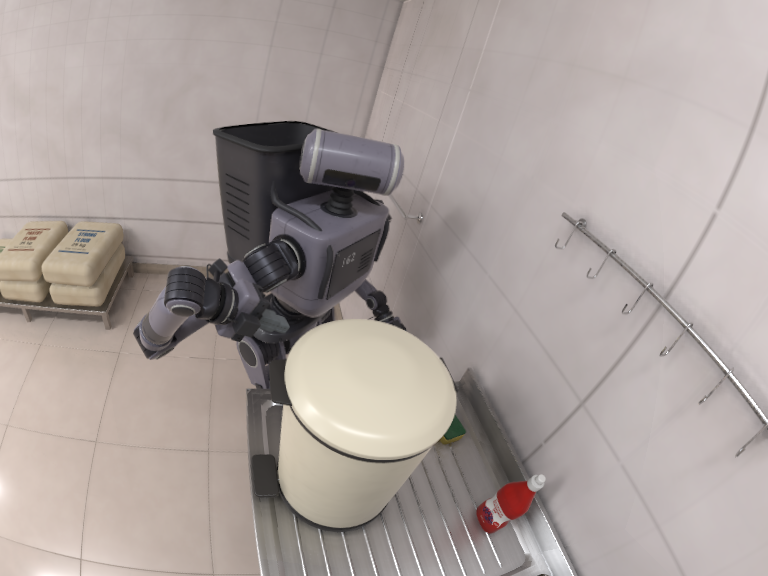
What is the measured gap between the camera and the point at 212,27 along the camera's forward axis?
4.810 feet

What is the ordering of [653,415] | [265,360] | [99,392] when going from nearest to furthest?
1. [653,415]
2. [265,360]
3. [99,392]

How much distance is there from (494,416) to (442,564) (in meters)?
0.41

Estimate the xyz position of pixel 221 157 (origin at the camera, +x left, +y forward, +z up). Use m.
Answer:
(0.421, 0.817, 0.338)

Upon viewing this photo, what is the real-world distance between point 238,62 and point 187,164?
27.99 inches

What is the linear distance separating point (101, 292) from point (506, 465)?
2.20 m

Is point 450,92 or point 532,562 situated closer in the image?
point 532,562

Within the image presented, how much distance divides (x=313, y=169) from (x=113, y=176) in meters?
1.96

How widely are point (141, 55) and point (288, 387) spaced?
2179 mm

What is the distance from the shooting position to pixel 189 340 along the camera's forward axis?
6.350ft

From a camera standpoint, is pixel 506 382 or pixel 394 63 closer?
pixel 506 382

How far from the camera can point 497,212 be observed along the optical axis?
92.8cm

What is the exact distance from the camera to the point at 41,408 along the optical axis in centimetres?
118.5

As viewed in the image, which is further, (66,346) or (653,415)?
(66,346)

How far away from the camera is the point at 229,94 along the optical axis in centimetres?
174.8

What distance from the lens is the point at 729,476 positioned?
30.3 cm

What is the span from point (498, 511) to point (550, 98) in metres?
0.95

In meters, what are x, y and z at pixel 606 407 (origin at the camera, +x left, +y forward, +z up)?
(-0.426, 0.566, -0.229)

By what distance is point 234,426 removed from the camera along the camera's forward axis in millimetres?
1596

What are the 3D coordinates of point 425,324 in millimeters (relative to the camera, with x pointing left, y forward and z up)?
(-151, 1289, -133)

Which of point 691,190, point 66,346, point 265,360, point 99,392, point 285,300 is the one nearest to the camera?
point 691,190

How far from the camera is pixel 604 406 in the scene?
0.57m

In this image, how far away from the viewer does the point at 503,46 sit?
2.855ft
